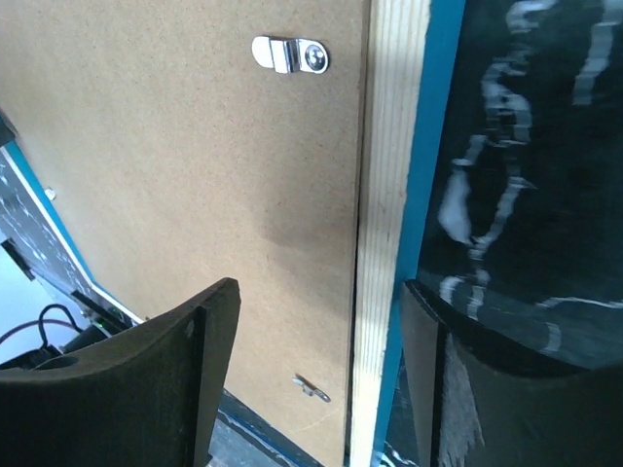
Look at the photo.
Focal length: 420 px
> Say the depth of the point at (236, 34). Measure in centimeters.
About 13.8 cm.
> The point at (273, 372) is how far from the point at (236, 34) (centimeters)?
~23.0 cm
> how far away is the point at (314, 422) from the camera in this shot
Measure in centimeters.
Close to 31.1 cm.
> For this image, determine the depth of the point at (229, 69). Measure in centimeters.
It's 15.0 cm away.
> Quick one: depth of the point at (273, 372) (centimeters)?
Roughly 30.0 cm from the viewpoint.
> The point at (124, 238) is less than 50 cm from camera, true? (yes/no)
yes
